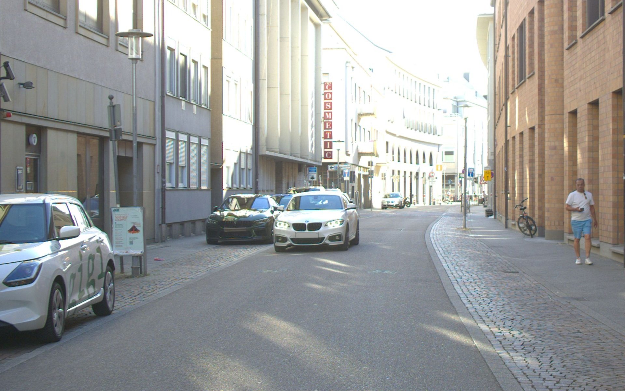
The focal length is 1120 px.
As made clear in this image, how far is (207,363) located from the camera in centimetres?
934

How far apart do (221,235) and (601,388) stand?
75.2 feet

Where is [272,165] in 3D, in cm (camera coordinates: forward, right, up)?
(4988, -169, 118)

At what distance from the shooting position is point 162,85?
1194 inches

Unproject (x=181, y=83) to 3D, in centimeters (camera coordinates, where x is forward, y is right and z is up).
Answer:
(3303, -383, 318)

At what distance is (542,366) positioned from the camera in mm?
9617

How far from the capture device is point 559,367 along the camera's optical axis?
9.52 m

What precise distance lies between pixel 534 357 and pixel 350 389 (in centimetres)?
238

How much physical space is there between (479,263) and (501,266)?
81 cm

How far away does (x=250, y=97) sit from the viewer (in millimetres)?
43965

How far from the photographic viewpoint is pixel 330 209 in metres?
26.8

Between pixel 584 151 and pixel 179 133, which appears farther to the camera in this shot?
pixel 179 133

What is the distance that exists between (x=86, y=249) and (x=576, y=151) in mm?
19678

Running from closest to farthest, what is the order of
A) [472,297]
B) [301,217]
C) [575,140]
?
[472,297] → [301,217] → [575,140]

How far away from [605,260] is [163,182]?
506 inches

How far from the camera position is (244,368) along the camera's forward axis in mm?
9089

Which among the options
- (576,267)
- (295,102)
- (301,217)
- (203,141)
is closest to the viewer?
(576,267)

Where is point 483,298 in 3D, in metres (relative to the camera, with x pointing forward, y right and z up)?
(15.39, 2.39, -1.47)

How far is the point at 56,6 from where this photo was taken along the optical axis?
73.8 ft

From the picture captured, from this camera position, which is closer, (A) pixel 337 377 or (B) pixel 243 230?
(A) pixel 337 377

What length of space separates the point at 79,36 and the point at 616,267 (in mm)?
11953

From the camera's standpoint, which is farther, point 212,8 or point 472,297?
point 212,8

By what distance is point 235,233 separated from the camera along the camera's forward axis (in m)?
31.2
